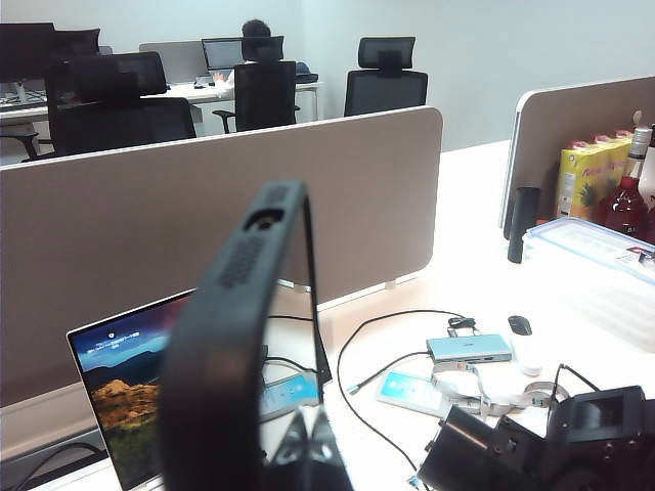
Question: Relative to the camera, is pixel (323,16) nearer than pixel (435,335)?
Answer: Nope

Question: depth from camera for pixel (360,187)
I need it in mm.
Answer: Around 804 millimeters

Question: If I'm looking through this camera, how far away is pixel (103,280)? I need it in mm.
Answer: Around 642 millimeters

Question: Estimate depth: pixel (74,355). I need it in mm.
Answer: Around 515 millimeters

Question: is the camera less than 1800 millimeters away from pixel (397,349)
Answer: Yep

